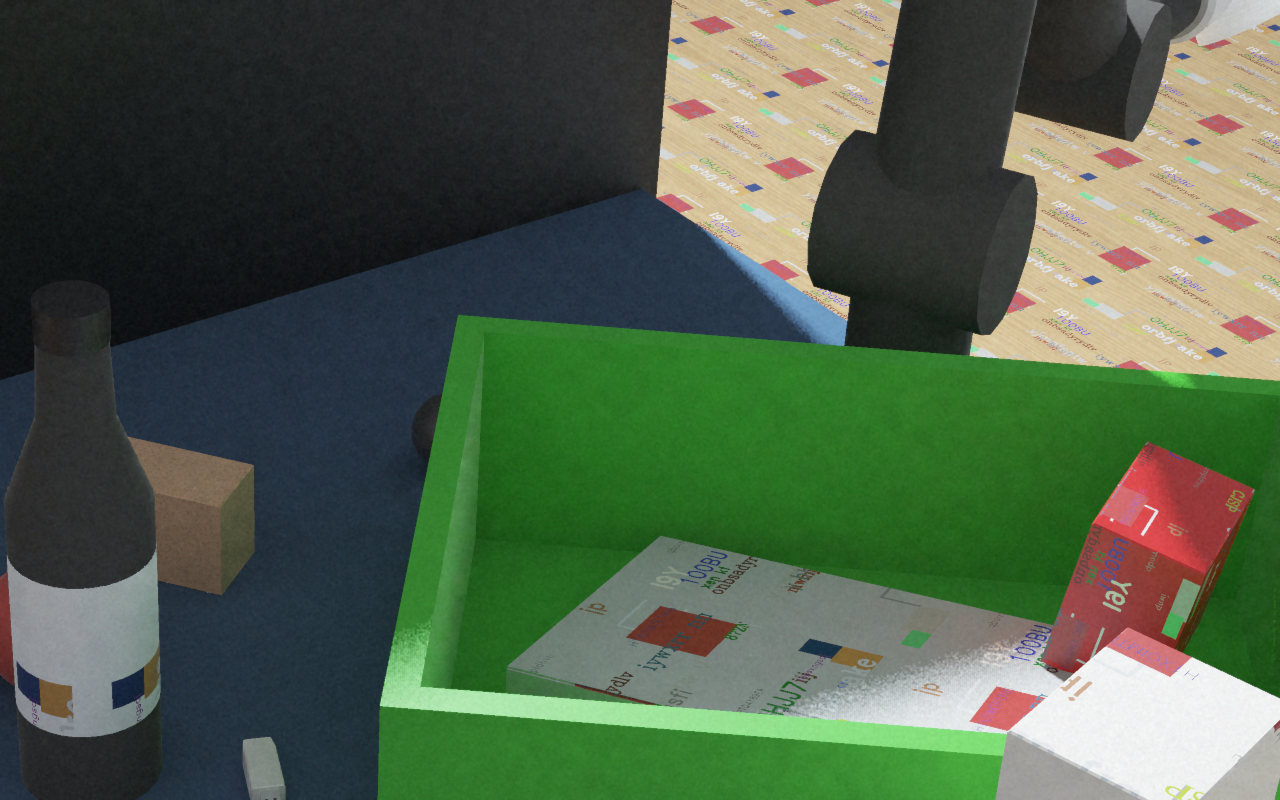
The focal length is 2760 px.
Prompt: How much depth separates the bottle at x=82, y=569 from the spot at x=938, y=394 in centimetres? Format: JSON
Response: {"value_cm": 20}

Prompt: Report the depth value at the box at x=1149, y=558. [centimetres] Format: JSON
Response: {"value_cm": 116}

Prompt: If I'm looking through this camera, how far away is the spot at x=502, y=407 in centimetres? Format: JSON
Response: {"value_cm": 131}

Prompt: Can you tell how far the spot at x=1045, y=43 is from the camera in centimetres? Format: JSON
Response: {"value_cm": 154}

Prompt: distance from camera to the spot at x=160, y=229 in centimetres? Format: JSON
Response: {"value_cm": 147}

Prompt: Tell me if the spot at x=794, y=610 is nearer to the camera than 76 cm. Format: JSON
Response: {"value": false}

